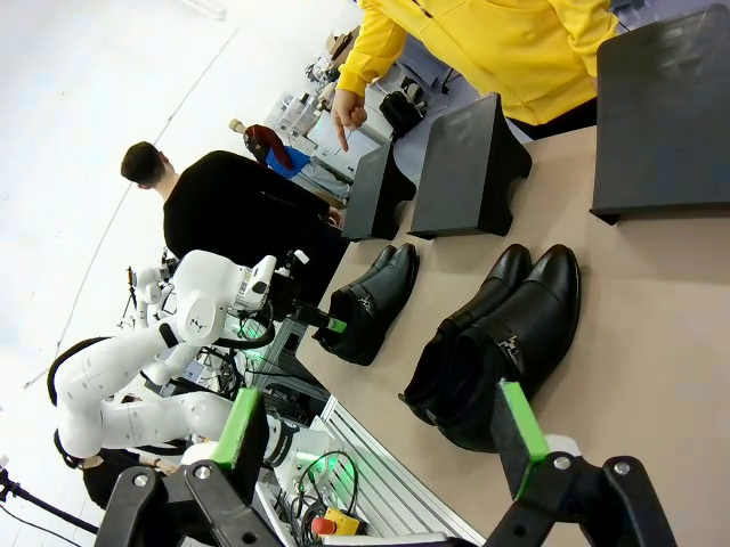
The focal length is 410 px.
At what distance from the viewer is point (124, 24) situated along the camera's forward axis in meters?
3.57

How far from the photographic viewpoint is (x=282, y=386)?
7.713ft

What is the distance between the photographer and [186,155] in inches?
175.96

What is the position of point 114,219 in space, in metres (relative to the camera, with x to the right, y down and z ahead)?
(-2.941, -0.734, 4.170)

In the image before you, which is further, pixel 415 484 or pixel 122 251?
pixel 122 251

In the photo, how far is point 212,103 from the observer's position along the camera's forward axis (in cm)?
443.4

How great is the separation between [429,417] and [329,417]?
2.432ft

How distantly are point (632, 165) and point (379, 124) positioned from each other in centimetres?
435.7

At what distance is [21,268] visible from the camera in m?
3.63

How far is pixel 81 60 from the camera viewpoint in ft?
11.24

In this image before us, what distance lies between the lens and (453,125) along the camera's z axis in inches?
28.88

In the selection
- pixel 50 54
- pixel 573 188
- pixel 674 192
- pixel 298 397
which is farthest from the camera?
pixel 50 54

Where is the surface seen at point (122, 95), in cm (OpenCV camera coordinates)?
(-280.6, -215.4, 382.8)

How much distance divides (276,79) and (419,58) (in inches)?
73.14

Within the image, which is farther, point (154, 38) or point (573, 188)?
point (154, 38)

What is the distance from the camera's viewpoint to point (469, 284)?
664 millimetres

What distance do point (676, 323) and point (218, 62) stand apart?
5.25 metres

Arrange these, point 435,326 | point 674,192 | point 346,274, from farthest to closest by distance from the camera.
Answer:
point 346,274
point 435,326
point 674,192

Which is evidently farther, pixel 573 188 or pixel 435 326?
pixel 435 326

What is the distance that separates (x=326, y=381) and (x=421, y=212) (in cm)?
44.6

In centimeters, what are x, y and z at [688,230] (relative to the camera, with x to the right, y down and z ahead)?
(34.6, -5.5, 34.5)

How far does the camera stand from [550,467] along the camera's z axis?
9.3 centimetres

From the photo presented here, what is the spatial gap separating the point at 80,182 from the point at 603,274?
505.5cm
